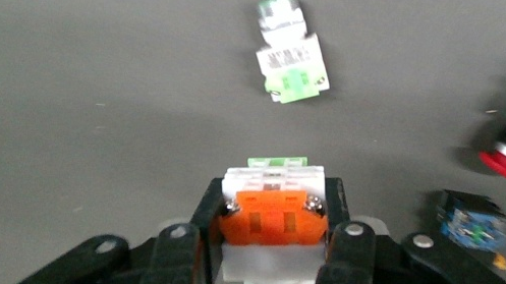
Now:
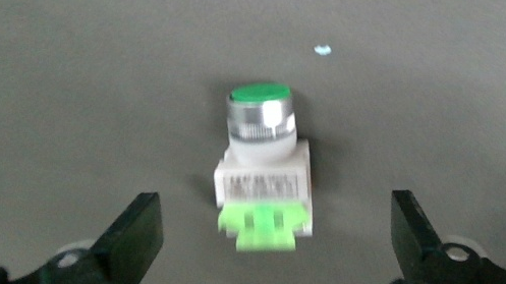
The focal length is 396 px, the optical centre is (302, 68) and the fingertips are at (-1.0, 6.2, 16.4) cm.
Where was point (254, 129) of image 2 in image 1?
[277, 20]
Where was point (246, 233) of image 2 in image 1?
[285, 90]
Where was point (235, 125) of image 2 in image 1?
[264, 21]
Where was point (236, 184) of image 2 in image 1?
[273, 58]
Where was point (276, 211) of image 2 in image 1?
[302, 71]
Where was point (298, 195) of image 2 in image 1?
[314, 58]
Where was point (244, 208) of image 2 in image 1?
[281, 73]
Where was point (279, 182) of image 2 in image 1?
[300, 51]
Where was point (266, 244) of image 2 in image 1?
[300, 95]
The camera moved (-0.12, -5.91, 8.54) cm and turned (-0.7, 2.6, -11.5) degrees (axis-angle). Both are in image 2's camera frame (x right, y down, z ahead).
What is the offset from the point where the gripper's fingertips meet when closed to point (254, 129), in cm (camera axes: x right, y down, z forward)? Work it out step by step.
Match in image 1: (277, 20)
Lens distortion: small
With the camera's turn undone = (277, 20) rotated by (0.7, -2.6, 11.5) degrees = (270, 9)
Parallax in y = 9 - 129 = -120 px
Pixels from centre = 9 - 68 = -59 px
Depth = (focal length * move down - pixels from centre * move ahead) / parallax = (396 * (-5.91) - (-59) * 8.54) / (-120) = (-2340.36 - (-503.86)) / (-120) = -1836.5 / (-120) = 15.3 cm
Right of the camera = (x - centre x) * depth / focal length = (254 - 302) * 15.3 / 396 = -1.9 cm
Down from the camera = (y - centre y) * depth / focal length = (129 - 68) * 15.3 / 396 = 2.4 cm
Offset = (right, down, depth) - fingertips = (-1.9, 2.4, 15.3) - (-1.0, 6.2, 16.4) = (-0.9, -3.8, -1.1) cm
Would closing now pinch that exact spot? no
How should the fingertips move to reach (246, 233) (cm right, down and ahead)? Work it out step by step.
Match in image 1: (285, 90)
Lens distortion: small
With the camera's turn undone = (285, 90) rotated by (0.7, -2.6, 11.5) degrees = (264, 80)
Parallax in y = 80 - 233 = -153 px
Pixels from centre = 80 - 68 = 12 px
Depth = (focal length * move down - pixels from centre * move ahead) / parallax = (396 * (-5.91) - 12 * 8.54) / (-153) = (-2340.36 - 102.48) / (-153) = -2442.84 / (-153) = 16.0 cm
Right of the camera = (x - centre x) * depth / focal length = (246 - 302) * 16.0 / 396 = -2.3 cm
Down from the camera = (y - centre y) * depth / focal length = (233 - 68) * 16.0 / 396 = 6.7 cm
Offset = (right, down, depth) - fingertips = (-2.3, 6.7, 16.0) - (-1.0, 6.2, 16.4) = (-1.3, 0.5, -0.4) cm
Would closing now pinch that exact spot? yes
